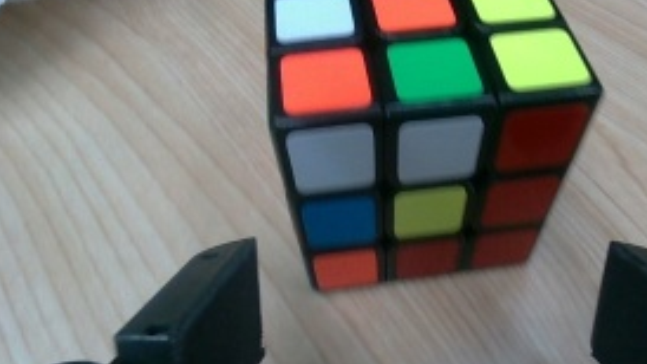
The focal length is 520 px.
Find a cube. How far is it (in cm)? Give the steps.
Location: (426, 121)
Edge pixels: (270, 130), (586, 130)
Apparent size = 586 - 270 = 316 px
Physical size ≈ 5.4 cm
Depth = focal length * physical size / apparent size = 520 * 5.4 / 316 = 8.9 cm
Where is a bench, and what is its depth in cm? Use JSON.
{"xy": [55, 183], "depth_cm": 15.0}
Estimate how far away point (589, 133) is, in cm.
15.6
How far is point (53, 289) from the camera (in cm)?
13.1
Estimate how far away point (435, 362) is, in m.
0.118
